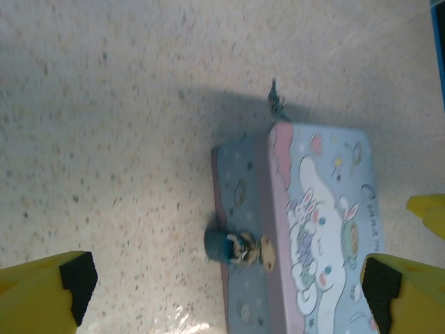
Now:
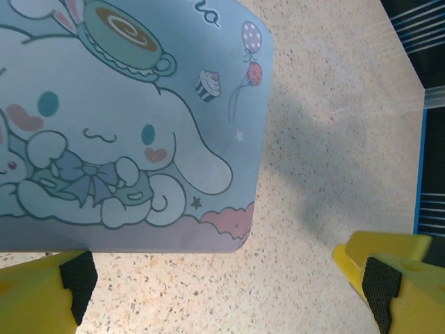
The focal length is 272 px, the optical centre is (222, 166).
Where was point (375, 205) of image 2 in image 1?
[402, 111]
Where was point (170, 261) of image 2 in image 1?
hidden
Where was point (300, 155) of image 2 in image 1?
[322, 81]
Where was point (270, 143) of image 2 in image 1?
[295, 77]
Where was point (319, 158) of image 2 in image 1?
[339, 80]
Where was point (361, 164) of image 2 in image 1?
[378, 77]
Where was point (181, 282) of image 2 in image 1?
hidden
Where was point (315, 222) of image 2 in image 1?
hidden
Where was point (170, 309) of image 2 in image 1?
hidden
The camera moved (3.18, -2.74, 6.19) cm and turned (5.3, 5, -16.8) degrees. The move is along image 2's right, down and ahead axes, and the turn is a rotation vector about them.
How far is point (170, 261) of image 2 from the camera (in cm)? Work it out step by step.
Same point in image 1: hidden, so can't triangulate
Depth ≈ 19.6 cm
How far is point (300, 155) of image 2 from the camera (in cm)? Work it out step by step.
Same point in image 1: (322, 81)
Lens distortion: small
Corrected for the turn = (322, 81) rotated by (-5.3, -5, 16.8) degrees = (310, 137)
Shift in y = 137 - 155 = -18 px
Pixels from centre = 137 - 166 = -29 px
Depth = (focal length * move down - pixels from centre * move ahead) / shift = (272 * (-2.74) - (-29) * 6.19) / (-18) = (-745.28 - (-179.51)) / (-18) = -565.77 / (-18) = 31.4 cm
